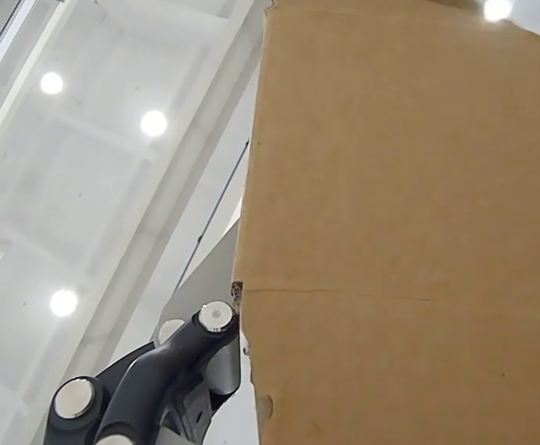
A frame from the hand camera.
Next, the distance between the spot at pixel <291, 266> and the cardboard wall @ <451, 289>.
28 millimetres.
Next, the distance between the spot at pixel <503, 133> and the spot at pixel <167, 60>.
3865 millimetres.
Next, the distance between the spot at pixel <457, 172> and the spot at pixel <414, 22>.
51 millimetres.
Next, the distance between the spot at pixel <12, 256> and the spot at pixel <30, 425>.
1518 millimetres.
